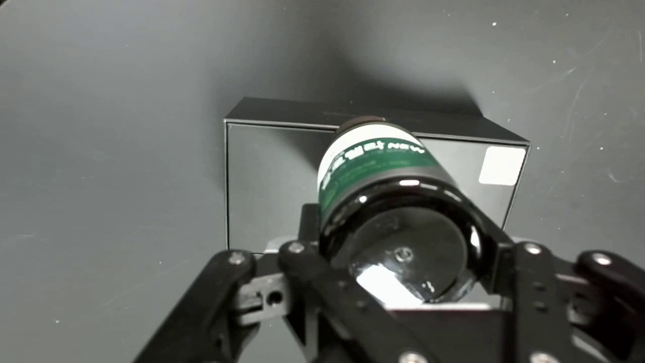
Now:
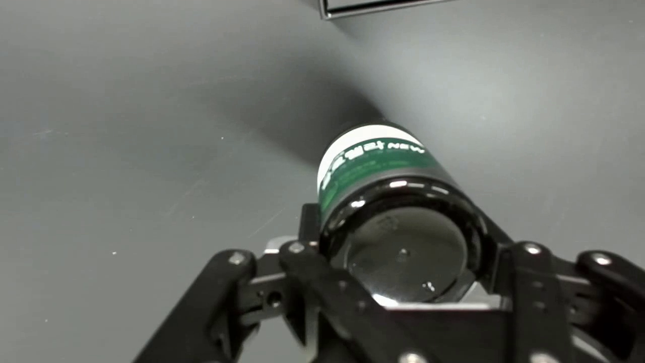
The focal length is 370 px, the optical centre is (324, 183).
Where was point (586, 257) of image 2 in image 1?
on the gripper
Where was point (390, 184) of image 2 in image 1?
moved
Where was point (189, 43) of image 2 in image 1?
[148, 204]
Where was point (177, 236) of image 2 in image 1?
[108, 318]
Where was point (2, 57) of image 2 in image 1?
[8, 186]
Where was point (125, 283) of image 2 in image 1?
[58, 344]
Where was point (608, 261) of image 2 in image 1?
on the gripper
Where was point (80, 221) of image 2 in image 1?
[34, 296]
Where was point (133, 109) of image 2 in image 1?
[97, 234]
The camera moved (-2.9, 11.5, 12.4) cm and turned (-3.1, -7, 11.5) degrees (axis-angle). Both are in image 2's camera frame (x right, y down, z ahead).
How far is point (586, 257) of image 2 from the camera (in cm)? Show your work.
Same point in image 1: it moves with the camera, so can't triangulate
Depth ~ 11.7 cm
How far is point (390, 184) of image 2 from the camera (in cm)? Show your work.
Same point in image 1: it moved, so can't triangulate
Depth ~ 12.7 cm
